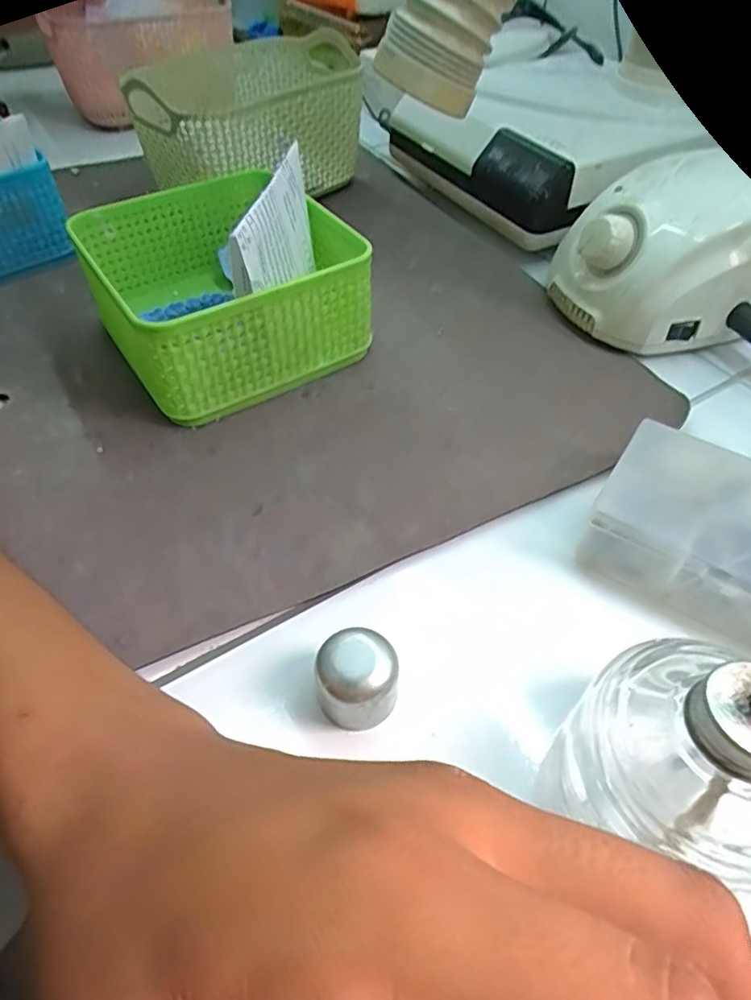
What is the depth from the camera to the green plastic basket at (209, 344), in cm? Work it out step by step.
Edges: (108, 335), (368, 240)
Real size parallel to the image plane: about 15.7 cm
Size in the image = sqrt((368 - 108)^2 + (335 - 240)^2) = 277 px
Focal length: about 610 px
Distance from the camera = focal length * real size / size in the image = 610 * 15.7 / 277 = 34.6 cm
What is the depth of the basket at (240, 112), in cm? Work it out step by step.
Edges: (121, 94), (362, 94)
Real size parallel to the image plane: about 18.5 cm
Size in the image = 362 - 121 = 241 px
Distance from the camera = focal length * real size / size in the image = 610 * 18.5 / 241 = 46.8 cm
